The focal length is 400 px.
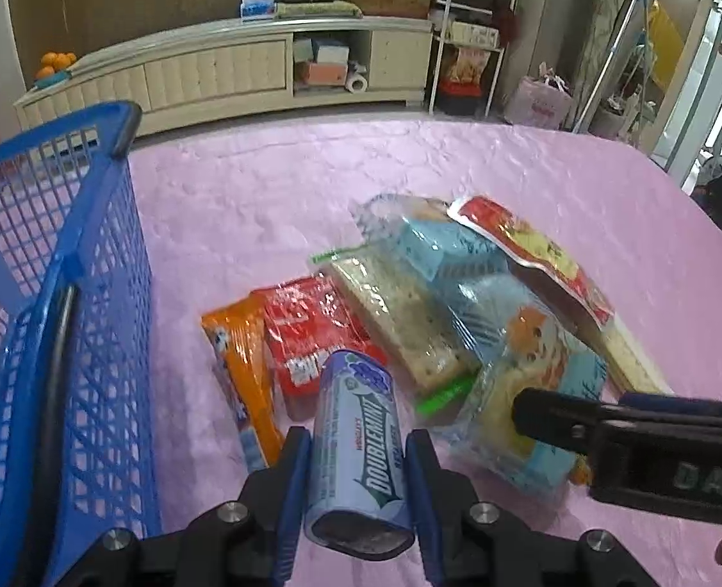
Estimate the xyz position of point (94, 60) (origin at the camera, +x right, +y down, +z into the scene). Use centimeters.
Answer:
(-96.2, -89.6, 100.5)

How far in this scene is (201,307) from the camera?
23.8 cm

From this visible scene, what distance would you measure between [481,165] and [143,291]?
1.141ft

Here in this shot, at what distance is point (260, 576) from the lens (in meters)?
0.06

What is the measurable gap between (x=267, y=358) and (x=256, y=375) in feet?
0.05

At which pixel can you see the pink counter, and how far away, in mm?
[478, 175], 382 mm

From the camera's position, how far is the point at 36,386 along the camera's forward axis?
61mm

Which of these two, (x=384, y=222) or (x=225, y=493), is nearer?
(x=225, y=493)

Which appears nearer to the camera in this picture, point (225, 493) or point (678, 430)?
point (678, 430)

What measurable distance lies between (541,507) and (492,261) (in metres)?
0.15

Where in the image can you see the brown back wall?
(49, 1)

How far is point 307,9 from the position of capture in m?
1.19

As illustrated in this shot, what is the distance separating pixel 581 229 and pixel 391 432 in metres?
0.32

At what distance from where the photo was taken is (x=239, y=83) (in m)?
1.30

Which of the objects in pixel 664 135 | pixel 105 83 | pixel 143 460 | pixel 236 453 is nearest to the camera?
pixel 143 460

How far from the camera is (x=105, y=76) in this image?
1052 millimetres

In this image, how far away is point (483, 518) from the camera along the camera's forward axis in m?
0.07

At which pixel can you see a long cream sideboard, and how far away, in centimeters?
(221, 72), 124.2 centimeters

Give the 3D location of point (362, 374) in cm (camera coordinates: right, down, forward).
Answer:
(0.1, 2.8, 13.5)

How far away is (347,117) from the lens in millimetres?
1469
